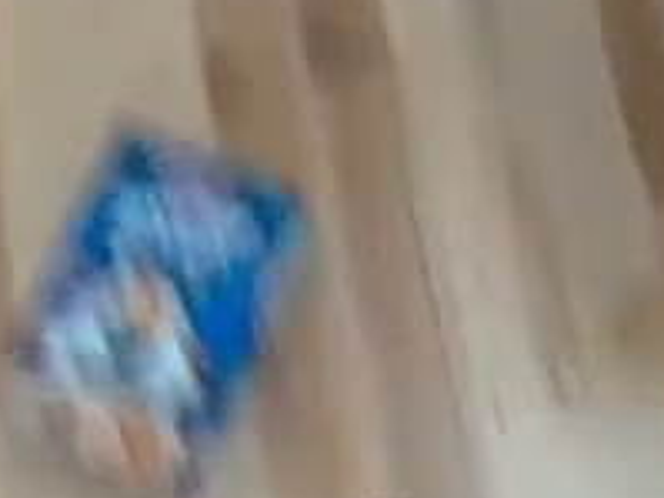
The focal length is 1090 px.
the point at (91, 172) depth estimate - 463 millimeters.
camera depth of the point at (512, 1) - 487 millimeters.
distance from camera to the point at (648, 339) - 432 millimeters.
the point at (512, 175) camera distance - 459 millimeters.
